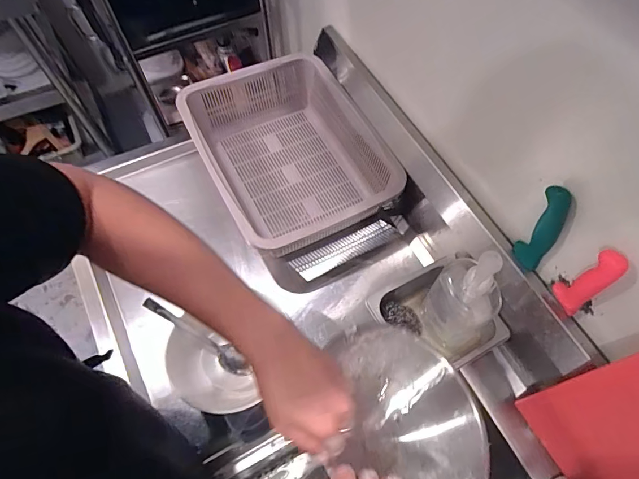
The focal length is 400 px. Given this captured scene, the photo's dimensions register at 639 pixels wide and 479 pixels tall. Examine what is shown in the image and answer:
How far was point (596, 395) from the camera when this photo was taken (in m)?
0.446

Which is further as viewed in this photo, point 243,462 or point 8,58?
point 8,58

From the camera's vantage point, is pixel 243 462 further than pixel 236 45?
No

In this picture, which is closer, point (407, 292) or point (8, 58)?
point (407, 292)

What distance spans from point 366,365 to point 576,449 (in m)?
0.304

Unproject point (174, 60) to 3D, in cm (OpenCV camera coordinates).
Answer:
(-47.7, -59.7, 144.6)

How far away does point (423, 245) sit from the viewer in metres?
0.732

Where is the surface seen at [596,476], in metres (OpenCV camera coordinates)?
(0.357, 0.305, 0.471)

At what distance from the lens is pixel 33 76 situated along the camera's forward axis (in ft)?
4.510

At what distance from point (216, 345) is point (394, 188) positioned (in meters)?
0.369

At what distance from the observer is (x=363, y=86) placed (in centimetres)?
76.5

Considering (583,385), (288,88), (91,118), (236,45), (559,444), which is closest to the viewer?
(583,385)

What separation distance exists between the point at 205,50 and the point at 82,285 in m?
1.012

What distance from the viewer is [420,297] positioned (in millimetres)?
665

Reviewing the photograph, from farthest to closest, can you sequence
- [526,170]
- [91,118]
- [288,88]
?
[91,118]
[288,88]
[526,170]

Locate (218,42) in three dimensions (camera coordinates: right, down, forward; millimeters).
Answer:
(-292, -579, 1268)

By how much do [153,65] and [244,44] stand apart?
0.316m

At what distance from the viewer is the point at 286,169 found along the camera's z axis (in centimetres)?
81.3

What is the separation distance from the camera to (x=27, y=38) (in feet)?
4.150

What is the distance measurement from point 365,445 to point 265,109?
0.665m

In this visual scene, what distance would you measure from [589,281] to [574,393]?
0.151 meters

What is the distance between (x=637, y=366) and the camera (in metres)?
0.395

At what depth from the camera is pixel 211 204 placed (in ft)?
4.163
